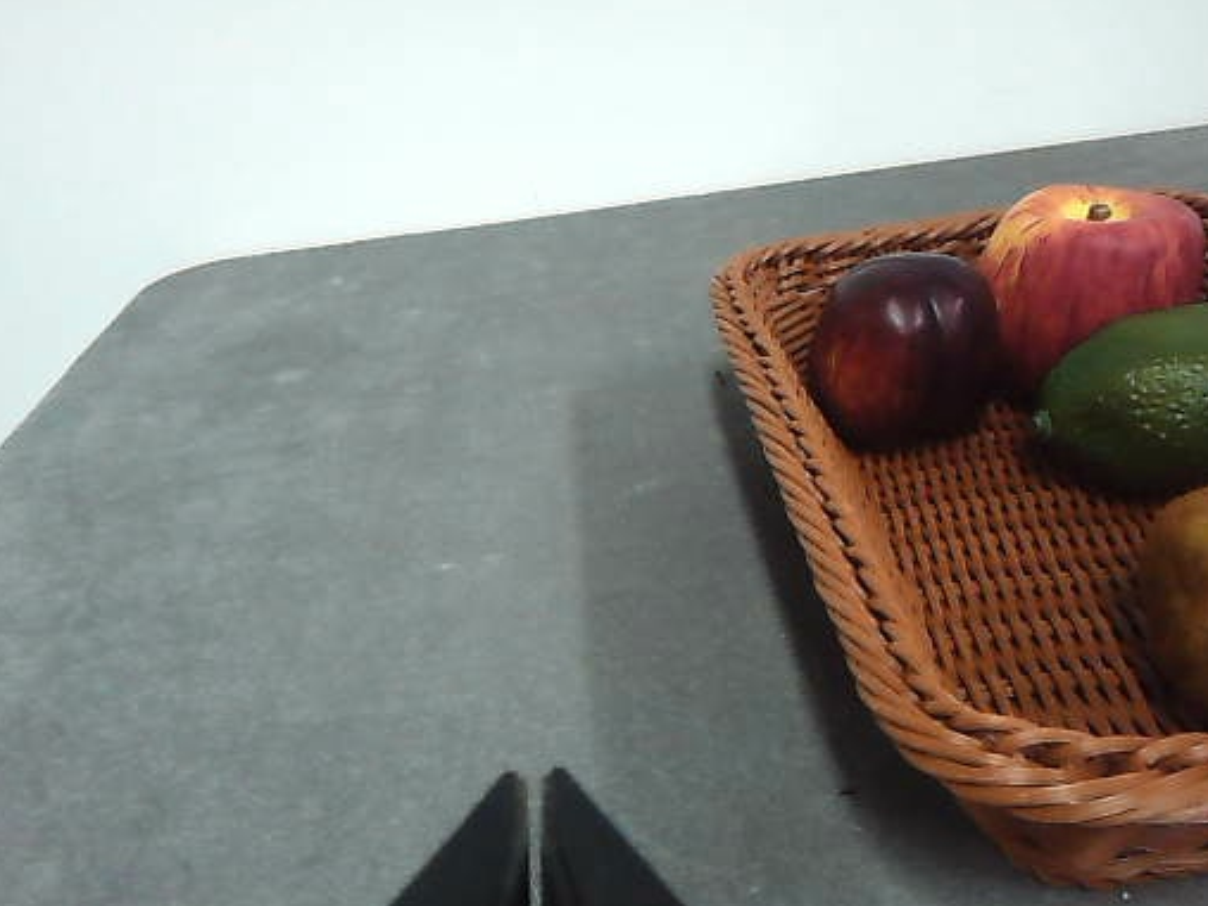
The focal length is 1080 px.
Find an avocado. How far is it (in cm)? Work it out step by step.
Position in the image: (1161, 405)
Edge pixels: (1156, 312), (1156, 493)
Span in pixels = 493 - 312 = 181 px
Real span ≈ 5.4 cm
Distance = focal length × real span / span in pixels = 1080 × 5.4 / 181 = 32.2 cm
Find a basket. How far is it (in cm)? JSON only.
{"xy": [976, 571], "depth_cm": 31.5}
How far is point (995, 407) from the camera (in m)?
0.390
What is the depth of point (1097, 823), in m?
0.185
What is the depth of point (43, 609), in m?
0.388
